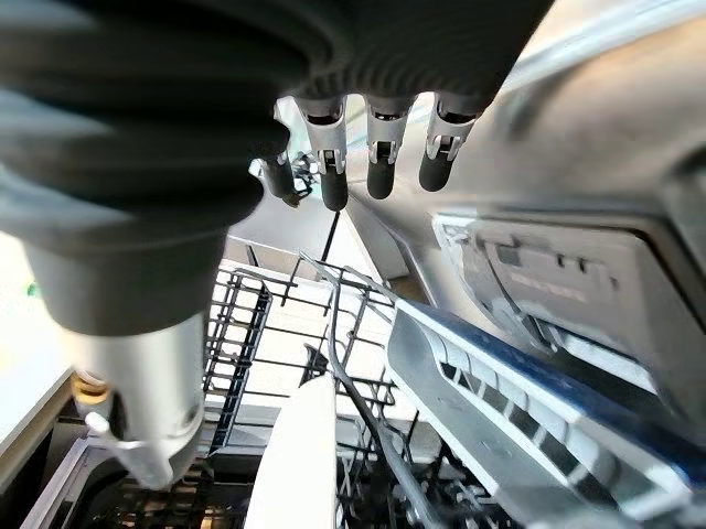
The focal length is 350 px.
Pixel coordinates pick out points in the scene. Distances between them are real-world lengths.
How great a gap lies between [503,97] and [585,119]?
0.99 inches

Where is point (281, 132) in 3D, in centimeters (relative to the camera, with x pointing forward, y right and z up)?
(6.2, -1.0, 2.7)

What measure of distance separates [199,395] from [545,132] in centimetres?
11.2

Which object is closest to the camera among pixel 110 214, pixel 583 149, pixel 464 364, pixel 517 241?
pixel 110 214

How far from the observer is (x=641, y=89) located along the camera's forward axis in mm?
73

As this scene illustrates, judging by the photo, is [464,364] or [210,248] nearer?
[210,248]

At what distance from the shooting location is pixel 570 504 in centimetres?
11.1

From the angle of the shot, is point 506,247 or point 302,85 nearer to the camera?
point 302,85

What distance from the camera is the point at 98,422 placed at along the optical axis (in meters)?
0.071

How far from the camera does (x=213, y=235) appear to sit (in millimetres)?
61

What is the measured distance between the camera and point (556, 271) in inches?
4.45

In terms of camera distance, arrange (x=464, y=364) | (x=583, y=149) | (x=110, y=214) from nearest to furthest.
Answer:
(x=110, y=214) → (x=583, y=149) → (x=464, y=364)

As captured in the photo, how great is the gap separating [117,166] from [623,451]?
13.8 centimetres

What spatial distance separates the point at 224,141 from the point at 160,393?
51mm

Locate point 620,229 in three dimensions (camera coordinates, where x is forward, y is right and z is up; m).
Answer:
(0.088, 0.071, 0.013)

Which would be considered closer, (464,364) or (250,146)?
(250,146)

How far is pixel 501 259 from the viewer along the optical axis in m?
0.135

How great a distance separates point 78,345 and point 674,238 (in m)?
0.124

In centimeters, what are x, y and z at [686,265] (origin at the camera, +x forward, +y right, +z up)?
(7.9, 7.8, 0.4)

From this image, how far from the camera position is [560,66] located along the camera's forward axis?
0.280 ft

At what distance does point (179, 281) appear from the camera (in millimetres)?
61

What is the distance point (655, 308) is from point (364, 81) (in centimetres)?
9.0

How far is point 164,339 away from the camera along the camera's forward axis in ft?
0.214
